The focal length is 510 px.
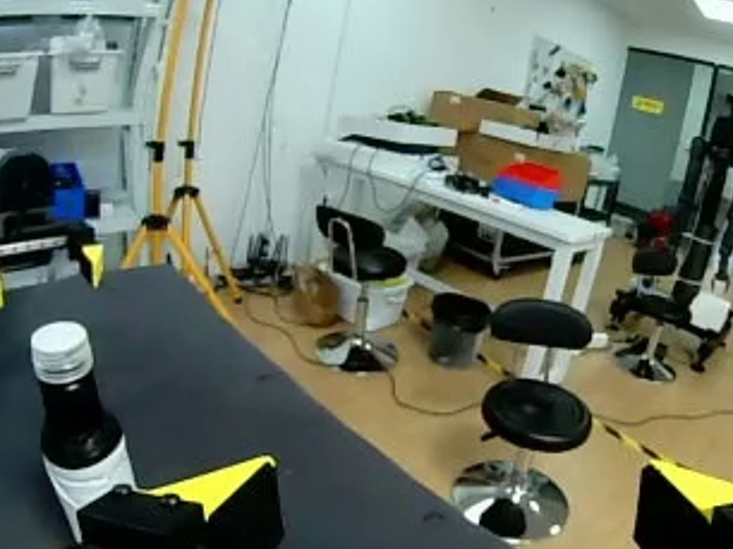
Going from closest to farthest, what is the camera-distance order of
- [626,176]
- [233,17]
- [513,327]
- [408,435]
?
[513,327] < [408,435] < [233,17] < [626,176]

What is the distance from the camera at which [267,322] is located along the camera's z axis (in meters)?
2.343

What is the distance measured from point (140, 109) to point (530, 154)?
7.169 ft

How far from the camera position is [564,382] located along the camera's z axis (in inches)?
82.33

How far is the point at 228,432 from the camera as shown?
499 millimetres

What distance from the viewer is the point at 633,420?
1.811 meters

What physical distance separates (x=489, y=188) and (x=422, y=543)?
189.3cm

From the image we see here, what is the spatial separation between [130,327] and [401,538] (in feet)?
1.671

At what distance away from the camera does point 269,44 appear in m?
2.399

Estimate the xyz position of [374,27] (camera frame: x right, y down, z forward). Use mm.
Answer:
(-5, -1448, 2731)

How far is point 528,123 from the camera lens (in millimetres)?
3266

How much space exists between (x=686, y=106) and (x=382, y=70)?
11.046ft

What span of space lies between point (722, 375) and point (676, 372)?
323mm

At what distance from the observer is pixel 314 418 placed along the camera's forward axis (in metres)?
0.539

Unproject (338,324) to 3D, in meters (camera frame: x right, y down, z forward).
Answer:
(-0.131, 0.232, 2.357)

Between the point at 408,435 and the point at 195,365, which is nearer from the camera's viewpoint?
the point at 195,365

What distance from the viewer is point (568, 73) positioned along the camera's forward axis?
399.0 centimetres

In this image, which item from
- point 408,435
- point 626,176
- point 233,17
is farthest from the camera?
point 626,176

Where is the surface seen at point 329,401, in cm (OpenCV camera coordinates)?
(-14.5, 46.1, 181.6)

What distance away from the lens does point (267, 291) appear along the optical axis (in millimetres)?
2707

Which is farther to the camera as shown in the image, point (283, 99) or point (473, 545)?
point (283, 99)

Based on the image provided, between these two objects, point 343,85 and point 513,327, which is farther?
point 343,85

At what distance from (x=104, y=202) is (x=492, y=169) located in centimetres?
214.5
